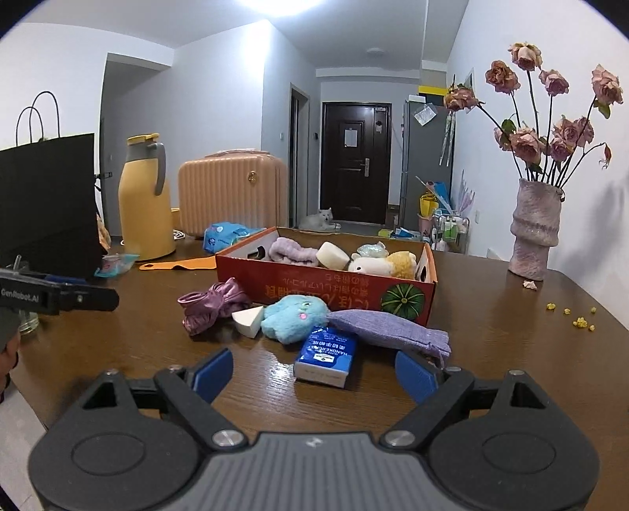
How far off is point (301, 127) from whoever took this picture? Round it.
Maybe 13 feet.
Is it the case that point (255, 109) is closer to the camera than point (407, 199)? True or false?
True.
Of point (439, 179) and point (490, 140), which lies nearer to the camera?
Point (490, 140), I think.
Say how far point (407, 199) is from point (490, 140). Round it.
They're about 5 feet apart.
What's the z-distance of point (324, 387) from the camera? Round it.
Around 1 foot.
